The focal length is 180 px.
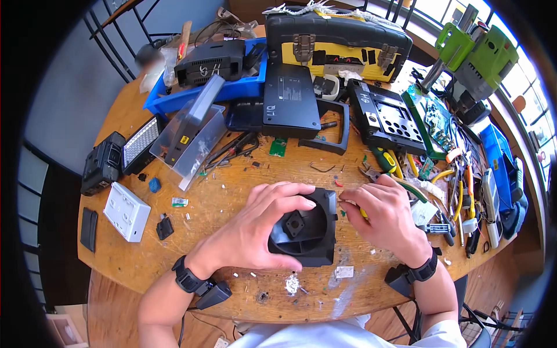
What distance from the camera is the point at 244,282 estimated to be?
0.273m

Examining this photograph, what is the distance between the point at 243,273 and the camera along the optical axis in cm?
27.7

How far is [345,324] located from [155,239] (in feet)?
1.474

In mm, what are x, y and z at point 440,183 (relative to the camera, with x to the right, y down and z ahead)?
(364, -24, 317)

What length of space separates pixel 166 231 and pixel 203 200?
0.107 m

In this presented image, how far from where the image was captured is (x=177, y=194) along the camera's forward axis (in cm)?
31.0

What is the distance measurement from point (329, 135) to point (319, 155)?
2.01 inches

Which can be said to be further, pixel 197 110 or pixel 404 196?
pixel 404 196

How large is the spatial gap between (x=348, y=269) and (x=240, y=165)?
0.895 ft

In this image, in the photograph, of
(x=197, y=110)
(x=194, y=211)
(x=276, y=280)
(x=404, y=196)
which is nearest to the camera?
(x=197, y=110)

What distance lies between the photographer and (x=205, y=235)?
291 mm

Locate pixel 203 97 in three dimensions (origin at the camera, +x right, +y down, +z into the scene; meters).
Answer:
(-0.120, -0.133, 0.200)

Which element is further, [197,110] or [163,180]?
[163,180]

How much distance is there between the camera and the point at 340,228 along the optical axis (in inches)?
11.66

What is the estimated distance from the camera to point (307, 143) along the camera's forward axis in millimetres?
319

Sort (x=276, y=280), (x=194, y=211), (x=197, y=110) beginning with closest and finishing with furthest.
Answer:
(x=197, y=110), (x=276, y=280), (x=194, y=211)

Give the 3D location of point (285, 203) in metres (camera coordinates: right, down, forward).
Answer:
(-0.005, 0.012, 0.208)

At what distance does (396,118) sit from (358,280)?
33.1 cm

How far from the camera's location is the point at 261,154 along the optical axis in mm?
331

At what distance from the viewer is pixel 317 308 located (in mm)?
264

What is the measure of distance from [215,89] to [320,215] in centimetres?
24.9

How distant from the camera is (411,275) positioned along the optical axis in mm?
232
